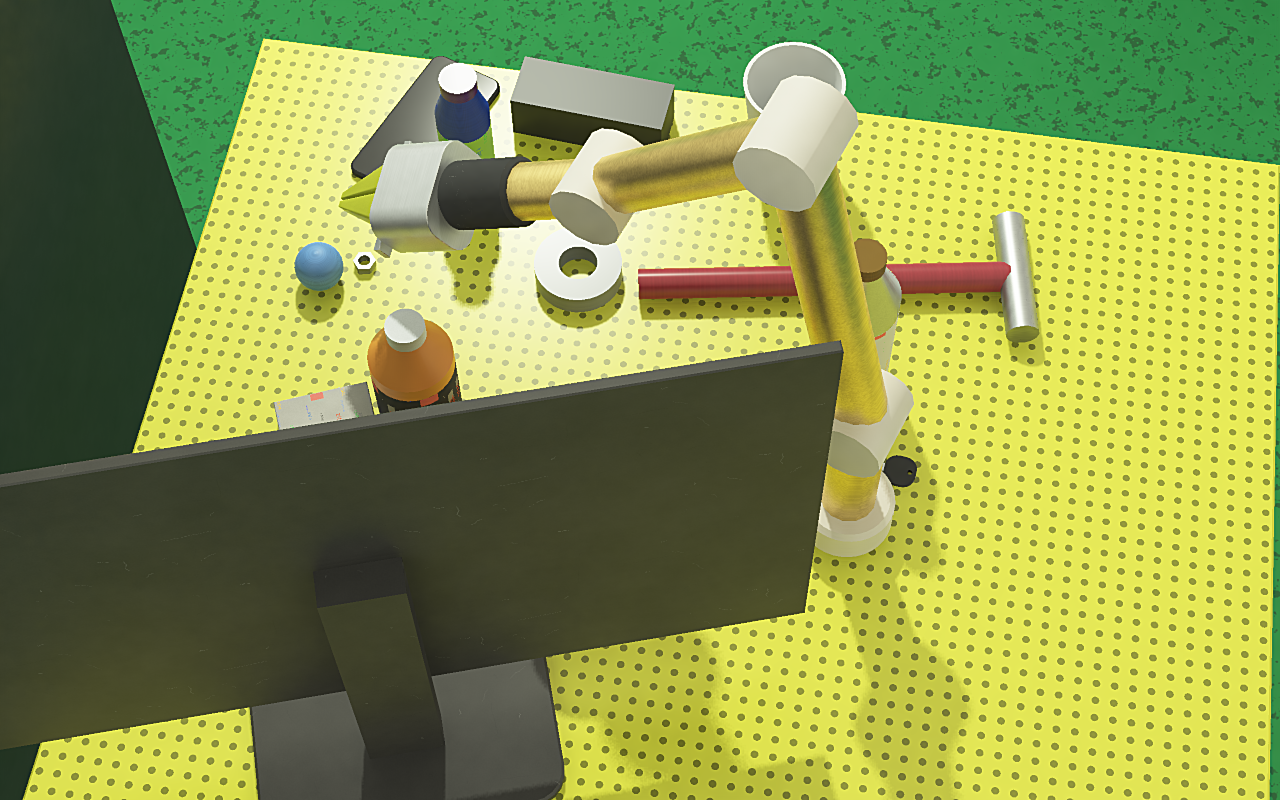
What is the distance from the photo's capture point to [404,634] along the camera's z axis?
52.88 inches

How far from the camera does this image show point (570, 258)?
1.740 meters

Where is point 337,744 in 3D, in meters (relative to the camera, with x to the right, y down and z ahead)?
(-0.219, 0.250, 1.527)

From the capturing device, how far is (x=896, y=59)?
284.3 cm

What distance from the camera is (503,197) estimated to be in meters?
1.485

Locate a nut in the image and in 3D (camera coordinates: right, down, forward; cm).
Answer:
(362, 258), at (-22.9, -11.7, 174.0)

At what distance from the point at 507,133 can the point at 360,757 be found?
571 millimetres

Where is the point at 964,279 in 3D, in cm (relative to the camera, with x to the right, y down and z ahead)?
(26.2, -9.7, 170.3)

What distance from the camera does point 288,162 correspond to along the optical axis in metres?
1.794

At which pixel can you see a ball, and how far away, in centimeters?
[318,266], 169.8 centimeters

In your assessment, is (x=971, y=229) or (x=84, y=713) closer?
(x=84, y=713)

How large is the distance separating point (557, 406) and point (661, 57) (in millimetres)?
1736

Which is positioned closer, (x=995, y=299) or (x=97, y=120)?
(x=995, y=299)

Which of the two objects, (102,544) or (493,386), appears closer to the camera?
(102,544)

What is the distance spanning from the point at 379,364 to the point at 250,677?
10.62 inches

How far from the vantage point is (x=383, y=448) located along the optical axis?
46.59 inches

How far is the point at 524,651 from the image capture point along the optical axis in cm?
146.9

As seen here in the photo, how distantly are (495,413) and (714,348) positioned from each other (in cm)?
54.9

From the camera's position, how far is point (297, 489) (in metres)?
1.207
